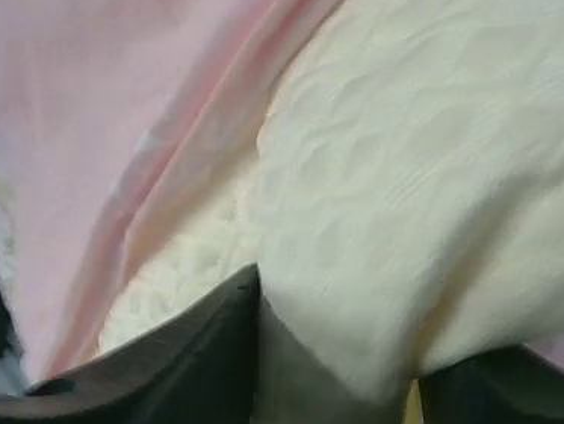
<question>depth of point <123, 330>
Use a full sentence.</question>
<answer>The camera is separated from point <123, 330> by 0.199m.</answer>
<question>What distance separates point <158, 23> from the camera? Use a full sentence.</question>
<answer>The camera sees point <158, 23> at a depth of 0.204m.</answer>
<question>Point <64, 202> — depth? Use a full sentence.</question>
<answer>Point <64, 202> sits 0.253m from the camera.</answer>
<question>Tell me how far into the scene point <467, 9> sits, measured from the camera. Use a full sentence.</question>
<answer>The depth of point <467, 9> is 0.117m.</answer>
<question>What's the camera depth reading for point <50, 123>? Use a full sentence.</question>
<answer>The camera's distance to point <50, 123> comes out to 0.259m.</answer>
